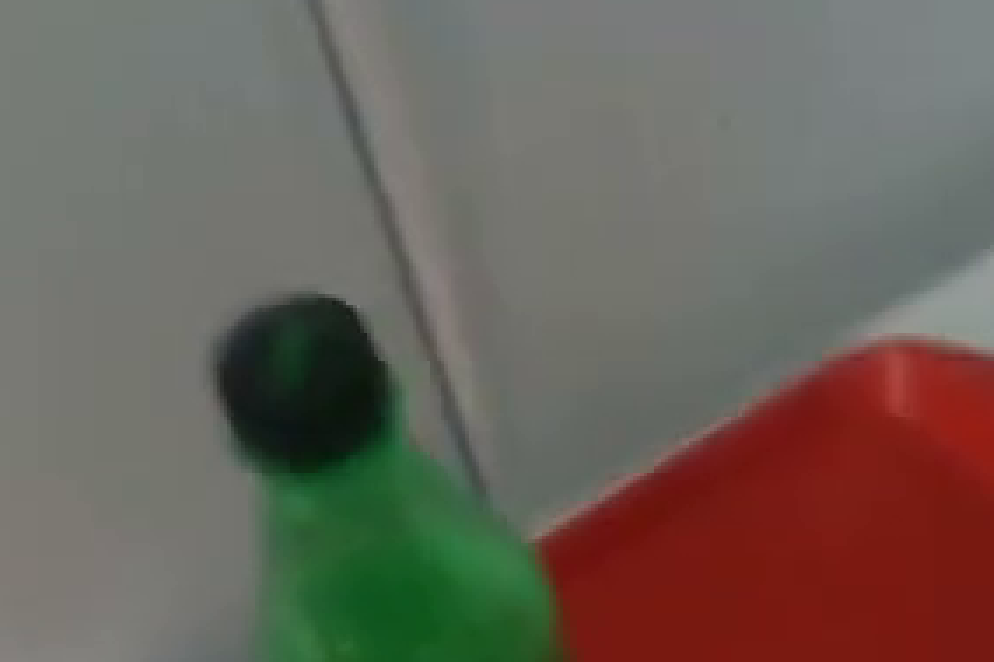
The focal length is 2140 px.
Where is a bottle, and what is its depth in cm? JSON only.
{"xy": [411, 618], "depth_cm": 38.8}
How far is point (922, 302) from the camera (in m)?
0.68
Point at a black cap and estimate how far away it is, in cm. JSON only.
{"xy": [309, 390], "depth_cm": 35.6}
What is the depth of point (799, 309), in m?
0.69
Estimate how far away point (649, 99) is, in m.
0.61
